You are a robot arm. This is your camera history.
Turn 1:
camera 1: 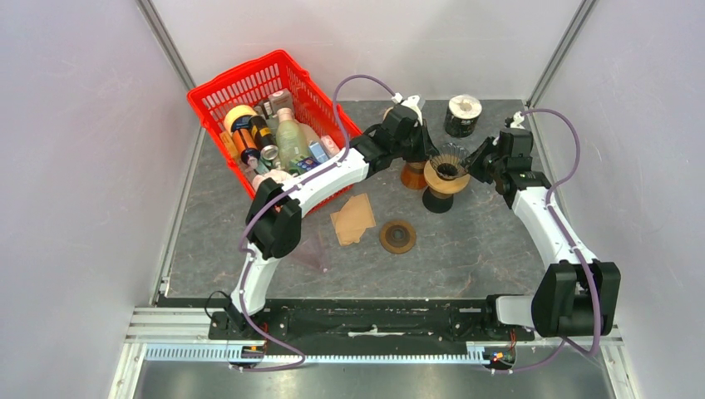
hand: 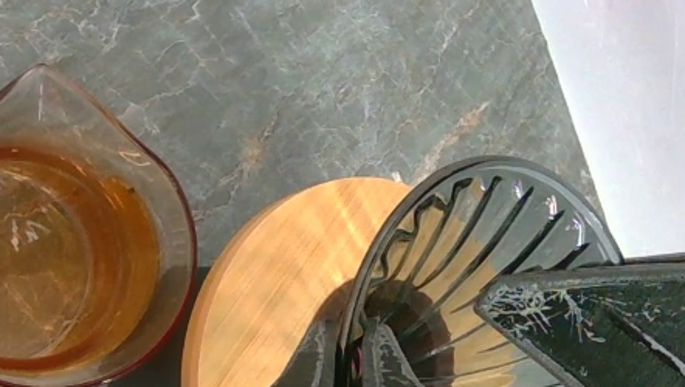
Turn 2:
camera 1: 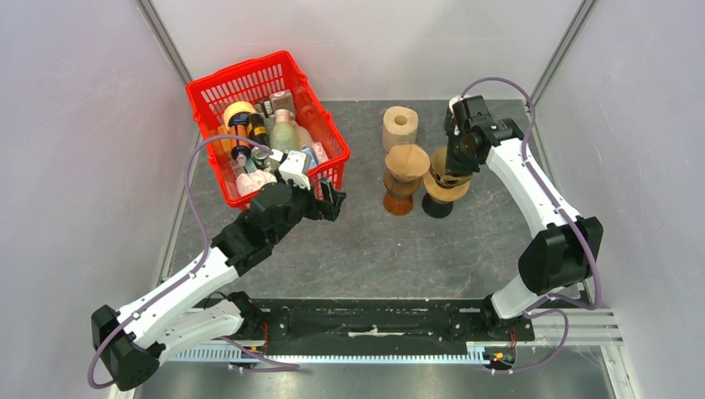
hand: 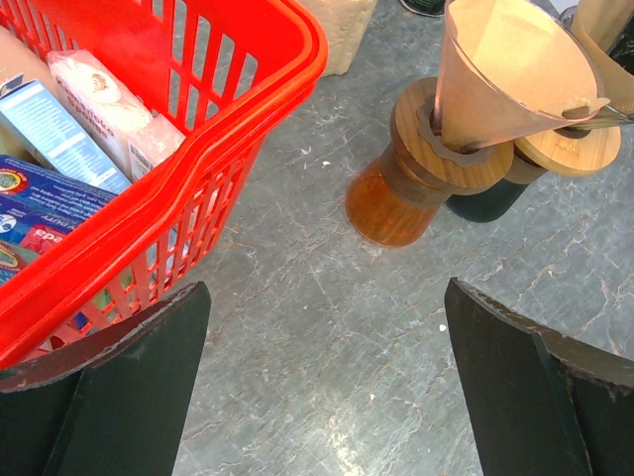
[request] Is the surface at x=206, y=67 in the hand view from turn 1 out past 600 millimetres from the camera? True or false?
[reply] False
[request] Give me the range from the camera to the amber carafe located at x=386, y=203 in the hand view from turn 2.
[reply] Approx. 378 millimetres
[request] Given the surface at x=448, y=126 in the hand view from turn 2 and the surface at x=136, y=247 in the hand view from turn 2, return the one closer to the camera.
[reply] The surface at x=136, y=247 in the hand view from turn 2
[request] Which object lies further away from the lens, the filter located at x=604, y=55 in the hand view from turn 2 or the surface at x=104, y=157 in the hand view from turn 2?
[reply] The surface at x=104, y=157 in the hand view from turn 2
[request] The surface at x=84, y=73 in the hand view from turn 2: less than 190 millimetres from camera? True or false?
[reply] False
